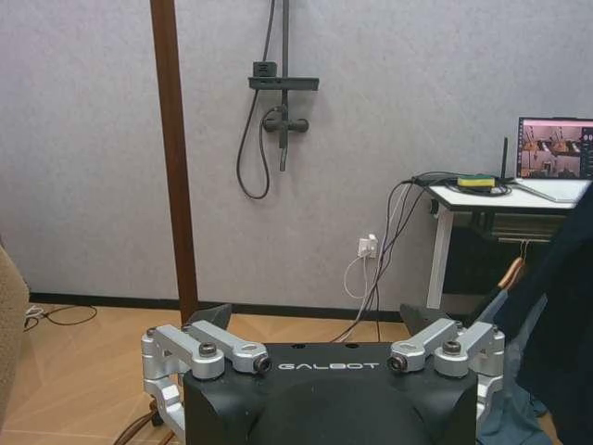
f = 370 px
> Need the farther of the rack post @ (173, 157) and point (131, 399) from the camera.
Point (131, 399)
> Is point (104, 256) at less than 2 feet from the camera?
No
> I'd like the distance from the camera to point (156, 111). Measure in feet. Round it. Spell it out.
Five feet
> Depth of point (552, 213) from the viewer? Measure in feet. Round it. Spell it out.
Four feet
> Next, the distance between point (231, 146) and point (131, 399). Measure in feet. Round it. Spell it out.
Four feet
